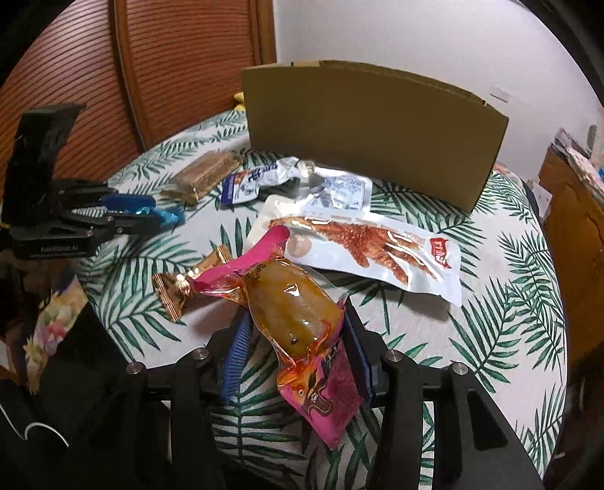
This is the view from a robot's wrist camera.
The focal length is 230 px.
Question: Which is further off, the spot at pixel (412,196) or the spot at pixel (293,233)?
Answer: The spot at pixel (412,196).

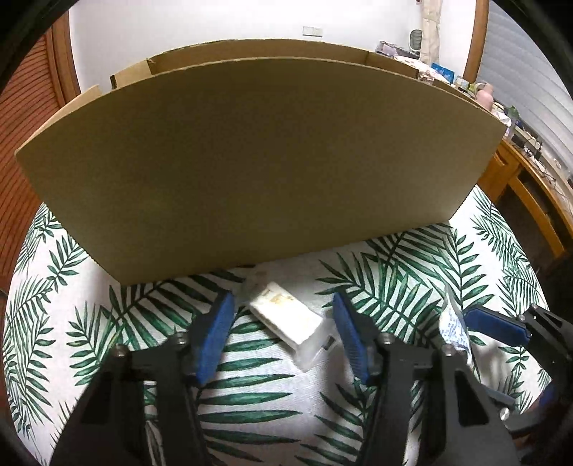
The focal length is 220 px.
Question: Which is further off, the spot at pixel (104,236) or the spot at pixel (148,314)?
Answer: The spot at pixel (148,314).

